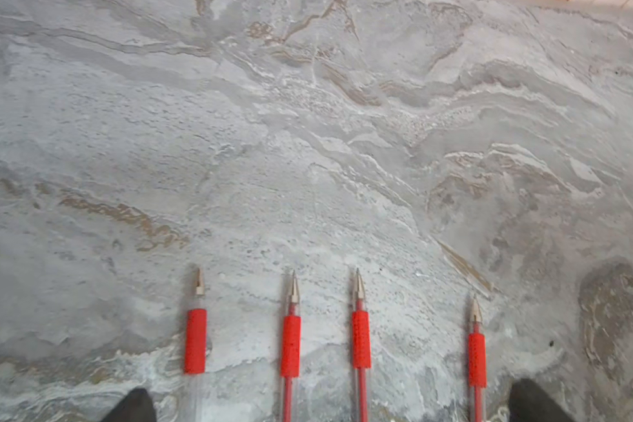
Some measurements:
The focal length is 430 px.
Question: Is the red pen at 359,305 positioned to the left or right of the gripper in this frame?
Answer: right

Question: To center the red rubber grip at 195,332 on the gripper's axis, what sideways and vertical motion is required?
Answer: 70mm to the left, 88mm down

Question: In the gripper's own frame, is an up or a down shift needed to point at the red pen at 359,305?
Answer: down

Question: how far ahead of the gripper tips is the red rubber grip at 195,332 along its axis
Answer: approximately 97mm

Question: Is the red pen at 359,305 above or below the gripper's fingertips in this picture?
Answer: above

